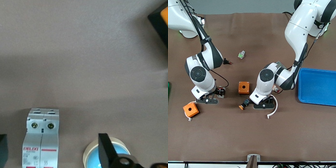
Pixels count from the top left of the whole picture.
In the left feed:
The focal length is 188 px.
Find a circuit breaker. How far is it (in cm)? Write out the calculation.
Pixel: (41, 147)
Edges: (22, 147), (58, 148)
Span in pixels = sqrt((58 - 22)^2 + (148 - 147)^2) = 36 px
True span: about 3.5 cm
Depth = focal length * true span / span in pixels = 188 * 3.5 / 36 = 18.3 cm
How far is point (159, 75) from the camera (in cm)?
24.1
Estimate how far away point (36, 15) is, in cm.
22.5
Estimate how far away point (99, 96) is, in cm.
24.3
